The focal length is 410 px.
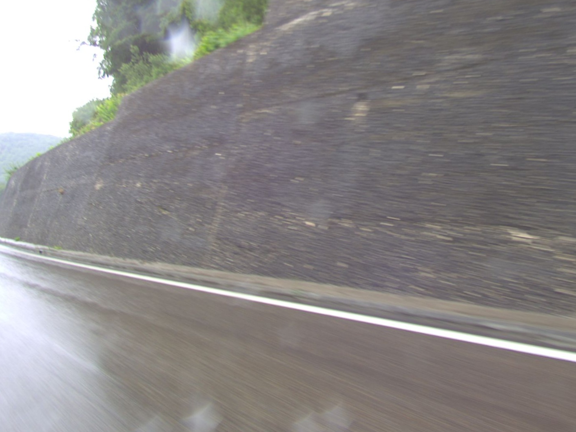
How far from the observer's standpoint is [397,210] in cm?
782

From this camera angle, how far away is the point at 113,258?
1478 centimetres

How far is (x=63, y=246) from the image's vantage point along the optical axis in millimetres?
19198

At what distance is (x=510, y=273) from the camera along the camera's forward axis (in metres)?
6.25

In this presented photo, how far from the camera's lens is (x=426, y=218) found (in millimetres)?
7386

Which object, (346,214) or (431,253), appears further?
(346,214)

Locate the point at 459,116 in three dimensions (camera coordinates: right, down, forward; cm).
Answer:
(311, -175, 747)

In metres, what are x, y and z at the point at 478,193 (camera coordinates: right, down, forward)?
(3.15, -0.35, 6.84)

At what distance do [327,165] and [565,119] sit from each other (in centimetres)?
441

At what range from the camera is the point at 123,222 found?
599 inches

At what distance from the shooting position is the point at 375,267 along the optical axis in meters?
7.75

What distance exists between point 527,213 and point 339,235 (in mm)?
3408

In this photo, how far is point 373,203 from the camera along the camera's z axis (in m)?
8.11

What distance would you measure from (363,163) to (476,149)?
222 centimetres

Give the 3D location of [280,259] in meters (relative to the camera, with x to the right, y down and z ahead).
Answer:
(-0.19, 0.96, 9.34)

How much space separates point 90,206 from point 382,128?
14.6 m

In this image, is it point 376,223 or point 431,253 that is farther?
point 376,223

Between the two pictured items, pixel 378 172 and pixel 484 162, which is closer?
pixel 484 162

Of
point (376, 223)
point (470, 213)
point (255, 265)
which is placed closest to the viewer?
point (470, 213)

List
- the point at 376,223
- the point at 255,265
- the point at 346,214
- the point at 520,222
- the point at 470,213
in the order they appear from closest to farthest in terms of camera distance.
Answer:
the point at 520,222, the point at 470,213, the point at 376,223, the point at 346,214, the point at 255,265

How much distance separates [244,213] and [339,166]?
3.02 m

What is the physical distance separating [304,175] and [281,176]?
73 cm

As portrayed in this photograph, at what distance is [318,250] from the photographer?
866cm
